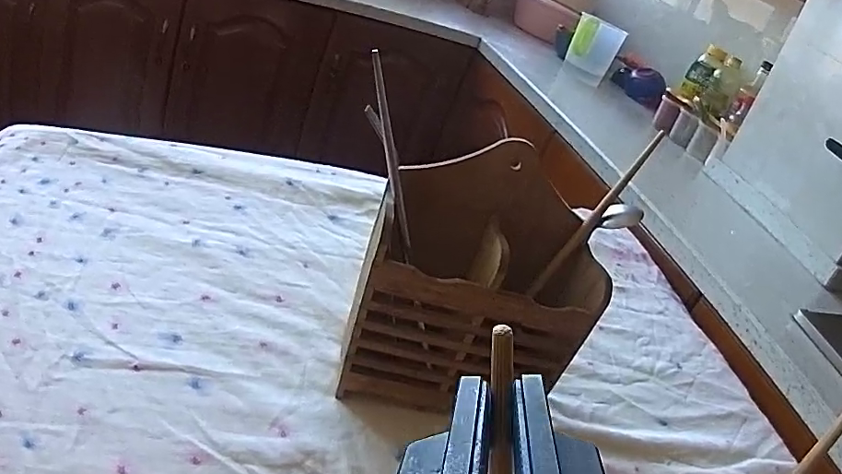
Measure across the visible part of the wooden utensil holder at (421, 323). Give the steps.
Actual size ≈ 15.1 cm
Edge pixels: (366, 258), (609, 298)
Size in pixels = √((609 - 366)² + (298 - 258)²) = 246 px
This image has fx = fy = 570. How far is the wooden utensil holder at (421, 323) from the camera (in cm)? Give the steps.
Depth = focal length · actual size / size in pixels = 570 · 15.1 / 246 = 35.0 cm
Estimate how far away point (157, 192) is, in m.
0.453
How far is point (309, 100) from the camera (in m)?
1.301
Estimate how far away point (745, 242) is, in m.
0.830
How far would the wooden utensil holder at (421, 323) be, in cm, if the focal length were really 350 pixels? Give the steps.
Depth = focal length · actual size / size in pixels = 350 · 15.1 / 246 = 21.5 cm
